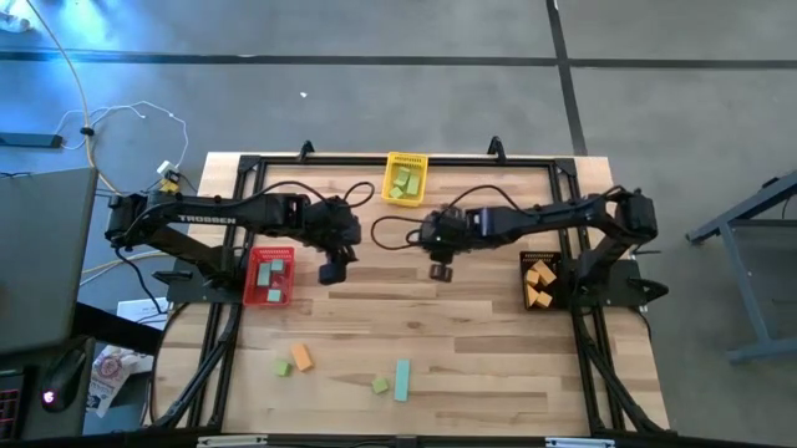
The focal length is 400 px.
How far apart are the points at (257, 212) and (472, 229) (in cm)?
41.0
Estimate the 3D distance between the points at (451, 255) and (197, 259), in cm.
55.7
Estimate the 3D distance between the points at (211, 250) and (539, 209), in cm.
70.1
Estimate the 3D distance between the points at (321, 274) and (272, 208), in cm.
19.3
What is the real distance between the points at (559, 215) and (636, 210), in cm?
12.6
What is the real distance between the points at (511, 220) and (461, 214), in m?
0.208
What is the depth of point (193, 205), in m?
0.679
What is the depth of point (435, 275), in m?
0.890
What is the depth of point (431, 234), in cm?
79.3
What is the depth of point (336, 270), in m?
0.821
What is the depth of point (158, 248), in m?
0.764
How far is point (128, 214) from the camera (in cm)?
68.4
